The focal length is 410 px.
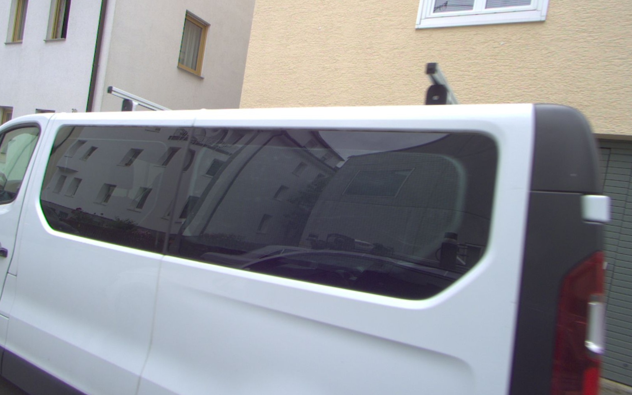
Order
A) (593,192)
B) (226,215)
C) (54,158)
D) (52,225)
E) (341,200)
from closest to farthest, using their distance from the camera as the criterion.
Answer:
(593,192) < (341,200) < (226,215) < (52,225) < (54,158)

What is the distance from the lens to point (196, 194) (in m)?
1.65

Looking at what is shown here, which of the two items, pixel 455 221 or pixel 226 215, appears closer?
pixel 455 221

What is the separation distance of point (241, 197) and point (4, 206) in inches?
77.3

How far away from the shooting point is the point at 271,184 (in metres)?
1.58

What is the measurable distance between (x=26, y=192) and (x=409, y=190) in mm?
2326

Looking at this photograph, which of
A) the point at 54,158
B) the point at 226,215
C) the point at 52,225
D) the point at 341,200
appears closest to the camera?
the point at 341,200

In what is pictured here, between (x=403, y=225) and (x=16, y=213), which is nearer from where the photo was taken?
(x=403, y=225)

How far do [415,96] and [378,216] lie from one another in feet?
1.26

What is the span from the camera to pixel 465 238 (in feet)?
4.16

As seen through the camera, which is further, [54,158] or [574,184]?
[54,158]

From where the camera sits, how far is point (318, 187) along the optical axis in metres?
1.50

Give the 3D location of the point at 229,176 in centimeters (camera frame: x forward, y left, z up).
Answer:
(171, 36, 8)

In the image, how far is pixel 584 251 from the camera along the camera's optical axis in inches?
43.5

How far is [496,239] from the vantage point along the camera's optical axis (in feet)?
4.03

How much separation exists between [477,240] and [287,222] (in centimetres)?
66

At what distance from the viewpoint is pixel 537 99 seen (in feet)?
3.58

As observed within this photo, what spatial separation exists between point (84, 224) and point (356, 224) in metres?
1.69

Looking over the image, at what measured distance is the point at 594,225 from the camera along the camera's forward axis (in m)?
1.14

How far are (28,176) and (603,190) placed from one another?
2856mm

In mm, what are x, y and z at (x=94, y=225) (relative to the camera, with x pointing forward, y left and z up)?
(2287, 1265, -152)

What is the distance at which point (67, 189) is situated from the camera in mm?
2383

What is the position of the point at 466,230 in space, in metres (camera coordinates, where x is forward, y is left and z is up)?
(1.26, -0.45, -0.09)
